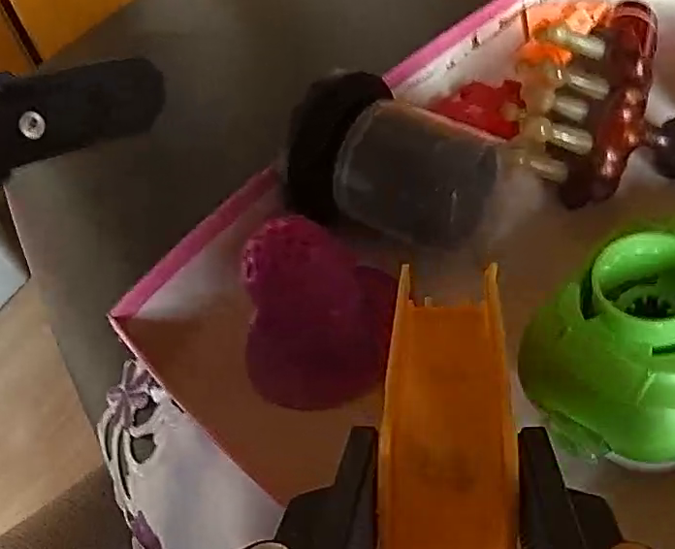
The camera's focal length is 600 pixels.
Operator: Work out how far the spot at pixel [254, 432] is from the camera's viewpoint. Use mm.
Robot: The depth is 178 mm.
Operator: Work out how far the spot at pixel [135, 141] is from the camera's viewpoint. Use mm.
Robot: The depth is 381 mm.
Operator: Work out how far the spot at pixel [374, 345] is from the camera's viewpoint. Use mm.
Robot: The depth is 179 mm.
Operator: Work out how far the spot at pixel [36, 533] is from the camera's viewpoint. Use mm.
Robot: The depth is 262 mm.
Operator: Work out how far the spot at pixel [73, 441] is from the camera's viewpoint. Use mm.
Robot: The depth is 1045 mm.
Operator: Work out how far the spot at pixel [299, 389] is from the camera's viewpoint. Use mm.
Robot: The depth is 182 mm.
